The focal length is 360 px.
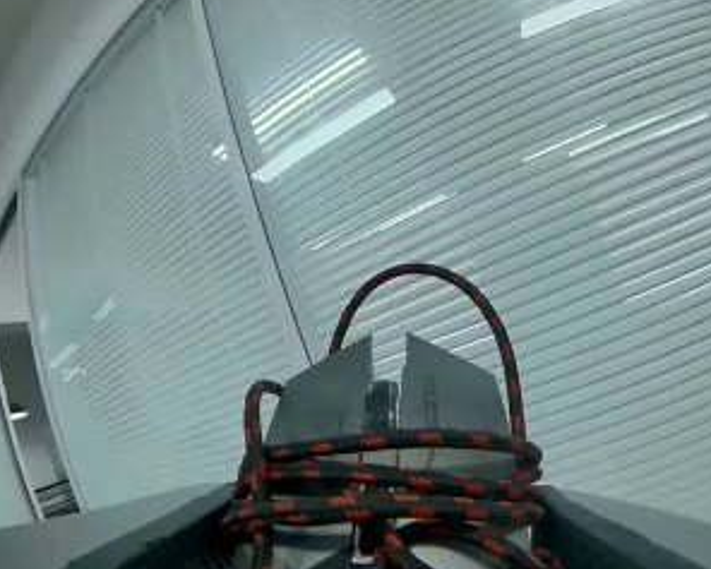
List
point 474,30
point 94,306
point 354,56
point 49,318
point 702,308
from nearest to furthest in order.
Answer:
point 702,308 → point 474,30 → point 354,56 → point 94,306 → point 49,318

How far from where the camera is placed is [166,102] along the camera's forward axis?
875 millimetres

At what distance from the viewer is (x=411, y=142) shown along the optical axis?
0.59m

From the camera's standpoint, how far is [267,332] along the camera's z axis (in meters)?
0.69

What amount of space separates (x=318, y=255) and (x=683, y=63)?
0.71 meters

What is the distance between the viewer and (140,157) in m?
0.91

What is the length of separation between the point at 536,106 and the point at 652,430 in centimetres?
53.3

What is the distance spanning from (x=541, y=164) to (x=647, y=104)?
0.21 meters

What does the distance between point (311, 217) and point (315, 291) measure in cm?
13.8

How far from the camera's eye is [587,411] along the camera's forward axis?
1.498 ft

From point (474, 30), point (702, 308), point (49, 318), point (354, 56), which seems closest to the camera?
point (702, 308)

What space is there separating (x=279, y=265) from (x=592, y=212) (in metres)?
0.54

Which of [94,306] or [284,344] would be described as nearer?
[284,344]

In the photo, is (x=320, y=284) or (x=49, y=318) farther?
(x=49, y=318)

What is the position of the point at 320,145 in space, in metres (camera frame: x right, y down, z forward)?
(-0.067, -0.263, 0.665)

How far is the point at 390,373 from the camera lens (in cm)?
58.6

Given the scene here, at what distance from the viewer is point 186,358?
78.8 centimetres

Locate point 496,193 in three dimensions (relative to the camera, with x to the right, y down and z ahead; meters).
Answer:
(0.217, -0.144, 0.533)

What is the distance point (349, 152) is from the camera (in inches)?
25.17

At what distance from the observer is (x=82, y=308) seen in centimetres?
101.2

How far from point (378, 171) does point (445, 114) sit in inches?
5.93

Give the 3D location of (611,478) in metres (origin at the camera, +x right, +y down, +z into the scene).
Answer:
(0.386, 0.294, 0.430)

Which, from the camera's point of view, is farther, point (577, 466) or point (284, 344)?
point (284, 344)
